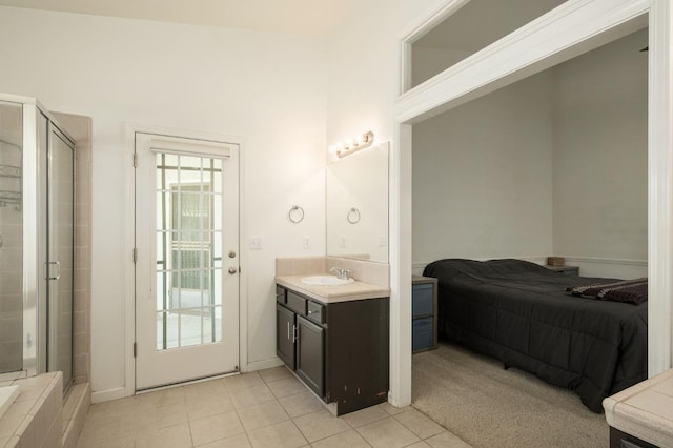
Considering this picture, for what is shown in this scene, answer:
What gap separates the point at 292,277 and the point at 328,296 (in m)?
0.95

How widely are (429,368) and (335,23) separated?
323 cm

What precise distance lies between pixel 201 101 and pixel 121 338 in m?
1.99

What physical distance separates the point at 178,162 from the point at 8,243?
122 cm

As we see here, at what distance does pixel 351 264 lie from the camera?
301 centimetres

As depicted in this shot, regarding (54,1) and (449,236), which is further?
(449,236)

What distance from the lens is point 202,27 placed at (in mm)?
2990

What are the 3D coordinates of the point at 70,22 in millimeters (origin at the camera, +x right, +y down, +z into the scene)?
(-1956, -1484, 2611)

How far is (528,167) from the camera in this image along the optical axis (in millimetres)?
5129

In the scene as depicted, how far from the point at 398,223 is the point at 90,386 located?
2515 millimetres

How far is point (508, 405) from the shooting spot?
249cm

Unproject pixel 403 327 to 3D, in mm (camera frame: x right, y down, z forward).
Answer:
(474, 735, 2516)

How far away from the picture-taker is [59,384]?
155cm

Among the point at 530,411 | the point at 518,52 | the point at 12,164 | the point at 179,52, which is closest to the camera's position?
the point at 518,52

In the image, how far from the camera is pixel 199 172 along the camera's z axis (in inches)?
117

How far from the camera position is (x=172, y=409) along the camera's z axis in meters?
2.49

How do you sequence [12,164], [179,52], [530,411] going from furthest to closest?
1. [179,52]
2. [530,411]
3. [12,164]

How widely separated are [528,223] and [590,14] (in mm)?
4180

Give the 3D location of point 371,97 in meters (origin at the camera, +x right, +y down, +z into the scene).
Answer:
(0.28, -1.00, 2.81)

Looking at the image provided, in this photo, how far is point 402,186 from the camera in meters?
2.50

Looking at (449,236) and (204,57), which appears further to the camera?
(449,236)

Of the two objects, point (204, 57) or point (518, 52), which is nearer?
point (518, 52)

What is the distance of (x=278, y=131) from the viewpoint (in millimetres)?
3287
